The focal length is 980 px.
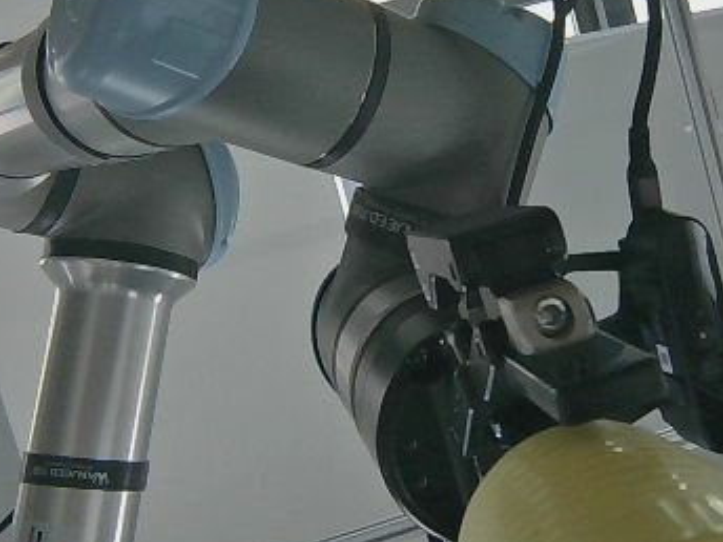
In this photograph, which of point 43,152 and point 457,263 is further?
point 43,152

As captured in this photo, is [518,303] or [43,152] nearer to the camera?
[518,303]

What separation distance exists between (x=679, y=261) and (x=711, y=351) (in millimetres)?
32

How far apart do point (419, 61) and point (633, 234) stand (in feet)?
0.346

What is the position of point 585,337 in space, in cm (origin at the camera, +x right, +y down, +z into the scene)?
(4.6, 1.4, 20.2)

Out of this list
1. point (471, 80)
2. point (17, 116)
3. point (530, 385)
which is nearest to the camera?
point (530, 385)

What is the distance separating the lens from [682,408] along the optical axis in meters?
0.340

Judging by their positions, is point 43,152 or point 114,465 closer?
point 43,152

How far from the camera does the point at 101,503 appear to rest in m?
0.577

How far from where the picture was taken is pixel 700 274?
32.8 cm

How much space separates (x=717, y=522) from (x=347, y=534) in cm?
125.7

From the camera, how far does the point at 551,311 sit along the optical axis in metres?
0.208

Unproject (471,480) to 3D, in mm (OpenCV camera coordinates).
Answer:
(31, 59, 279)

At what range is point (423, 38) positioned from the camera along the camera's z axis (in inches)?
14.97

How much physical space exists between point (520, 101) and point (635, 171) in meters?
0.065

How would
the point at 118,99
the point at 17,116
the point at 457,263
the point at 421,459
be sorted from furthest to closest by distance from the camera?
the point at 17,116
the point at 118,99
the point at 421,459
the point at 457,263

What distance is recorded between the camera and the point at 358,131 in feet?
1.225

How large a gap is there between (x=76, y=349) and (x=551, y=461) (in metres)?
0.457

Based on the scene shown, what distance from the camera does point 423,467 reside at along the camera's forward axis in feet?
0.973

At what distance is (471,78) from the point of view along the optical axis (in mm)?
386

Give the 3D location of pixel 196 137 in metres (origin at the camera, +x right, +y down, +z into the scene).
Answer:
(-0.063, -0.051, 0.375)

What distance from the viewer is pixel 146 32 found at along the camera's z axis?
31.5cm

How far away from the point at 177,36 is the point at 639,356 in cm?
19.7
